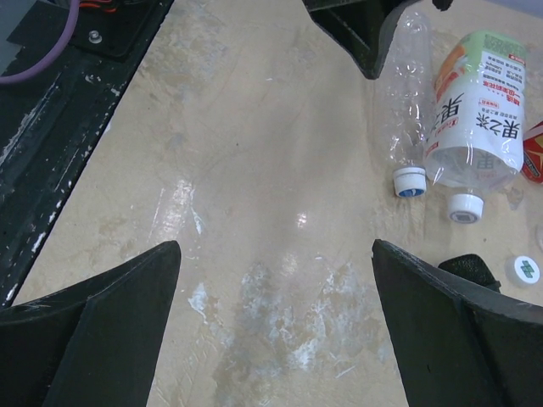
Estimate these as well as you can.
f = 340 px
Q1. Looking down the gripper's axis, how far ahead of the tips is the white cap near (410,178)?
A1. 15.3 centimeters

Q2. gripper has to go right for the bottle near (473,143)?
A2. Yes

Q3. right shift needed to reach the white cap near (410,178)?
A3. Yes

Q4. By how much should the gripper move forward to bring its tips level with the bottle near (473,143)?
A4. 16.1 centimeters

